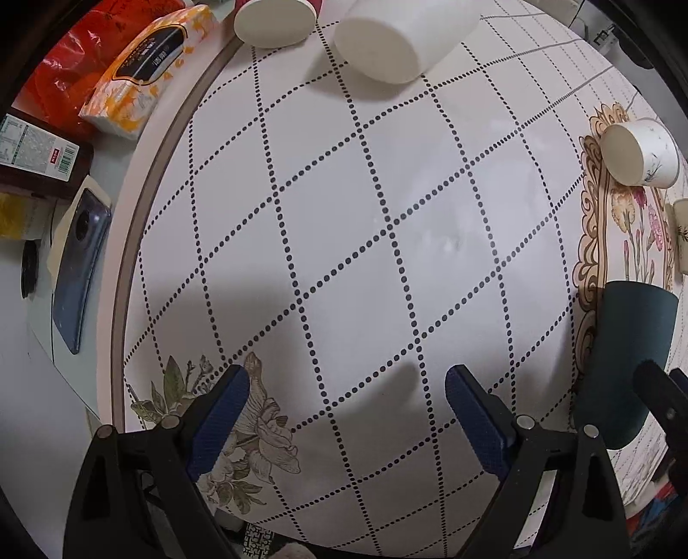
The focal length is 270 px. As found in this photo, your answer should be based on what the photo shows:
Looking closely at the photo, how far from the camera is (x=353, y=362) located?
0.459 feet

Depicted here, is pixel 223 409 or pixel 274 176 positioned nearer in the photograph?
pixel 223 409

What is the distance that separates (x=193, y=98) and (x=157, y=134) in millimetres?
41

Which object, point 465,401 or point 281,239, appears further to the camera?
point 281,239

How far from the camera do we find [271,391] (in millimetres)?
143

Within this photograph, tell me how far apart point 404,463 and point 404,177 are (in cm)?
17.2

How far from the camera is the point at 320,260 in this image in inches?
5.51

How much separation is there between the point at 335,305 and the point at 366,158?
85mm

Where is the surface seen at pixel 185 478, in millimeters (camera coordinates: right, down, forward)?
(-40, 46, 44)

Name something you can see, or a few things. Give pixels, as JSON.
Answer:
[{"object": "phone", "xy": [79, 267]}, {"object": "teal cup", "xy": [623, 357]}, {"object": "tissue pack", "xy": [145, 64]}, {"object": "bottle", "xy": [38, 158]}, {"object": "red bag", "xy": [77, 69]}]

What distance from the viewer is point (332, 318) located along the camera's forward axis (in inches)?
5.52

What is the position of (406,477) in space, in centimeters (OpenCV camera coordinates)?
(3.9, 12.2, 13.9)

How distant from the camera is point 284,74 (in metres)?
0.138

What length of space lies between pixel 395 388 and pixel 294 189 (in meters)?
0.125

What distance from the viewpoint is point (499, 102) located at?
12.9 centimetres

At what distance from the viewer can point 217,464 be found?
148mm

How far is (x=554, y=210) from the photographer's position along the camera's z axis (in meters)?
0.129

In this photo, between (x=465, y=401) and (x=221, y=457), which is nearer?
(x=465, y=401)
